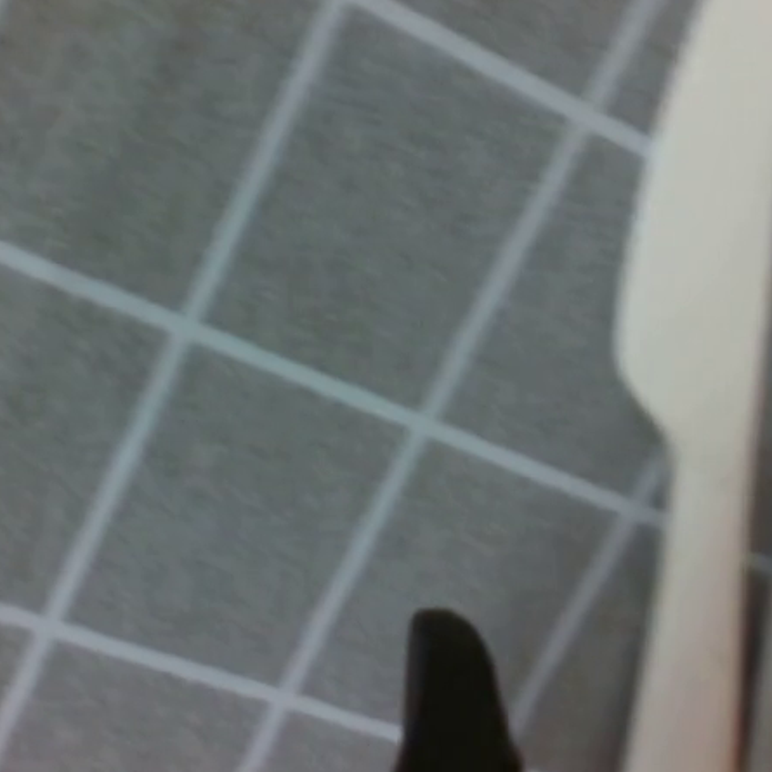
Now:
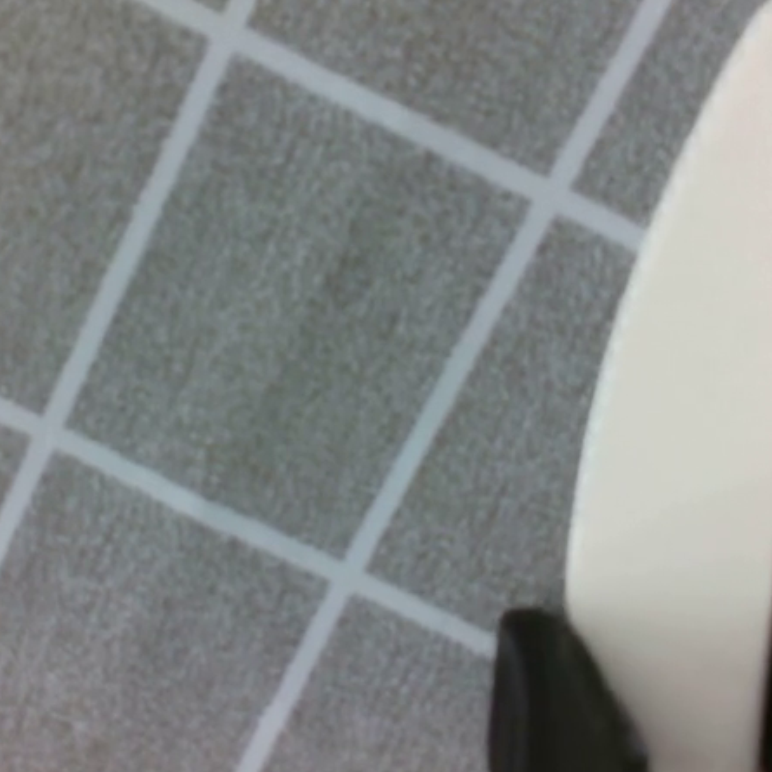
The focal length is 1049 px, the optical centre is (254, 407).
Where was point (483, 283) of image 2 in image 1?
[287, 62]
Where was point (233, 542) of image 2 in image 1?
[84, 303]
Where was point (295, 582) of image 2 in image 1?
[141, 335]
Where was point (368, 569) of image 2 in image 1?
[203, 320]
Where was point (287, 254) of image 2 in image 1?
[119, 38]
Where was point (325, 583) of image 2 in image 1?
[167, 335]
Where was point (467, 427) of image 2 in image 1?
[279, 192]
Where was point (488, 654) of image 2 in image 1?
[306, 383]
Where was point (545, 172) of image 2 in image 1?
out of view
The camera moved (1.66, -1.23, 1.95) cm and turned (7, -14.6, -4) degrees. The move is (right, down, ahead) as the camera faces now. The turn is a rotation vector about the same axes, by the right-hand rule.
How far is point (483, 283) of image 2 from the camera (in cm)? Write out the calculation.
Same point in image 1: (287, 62)
Lens distortion: small
With the camera's turn undone = (287, 62) rotated by (-7, 14.6, 4) degrees = (578, 201)
Parallax in x = 578 - 483 = 95 px
Pixels from centre = 578 - 254 = 324 px
Depth = (focal length · move right - pixels from centre · move ahead) / parallax = (1049 · 1.66 - 324 · 1.95) / 95 = (1741.34 - 631.8) / 95 = 1109.54 / 95 = 11.7 cm
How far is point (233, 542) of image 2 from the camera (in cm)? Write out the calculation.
Same point in image 1: (84, 303)
Lens distortion: small
With the camera's turn undone = (84, 303) rotated by (-7, 14.6, 4) degrees = (356, 430)
Parallax in x = 356 - 233 = 123 px
Pixels from centre = 356 - 254 = 102 px
Depth = (focal length · move right - pixels from centre · move ahead) / parallax = (1049 · 1.66 - 102 · 1.95) / 123 = (1741.34 - 198.9) / 123 = 1542.44 / 123 = 12.5 cm
